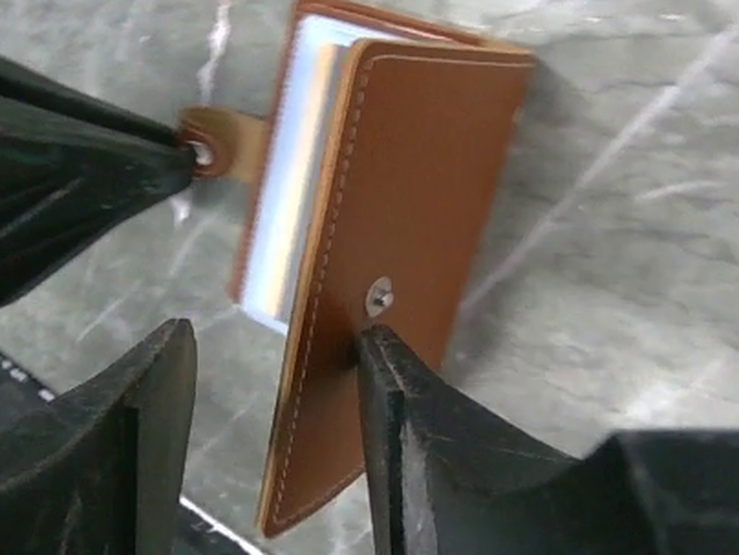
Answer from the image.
1. What's the distance to the spot at (x=132, y=270) from the camera position? [centimetres] A rough figure will do.
27cm
2. Give the depth of the spot at (x=297, y=535) relative to the camera. [centimetres] A rough figure will do.
26cm
3. Judging from the image, how far is the spot at (x=313, y=145) from the spot at (x=156, y=141)? [centimetres] A rough figure will do.
6cm
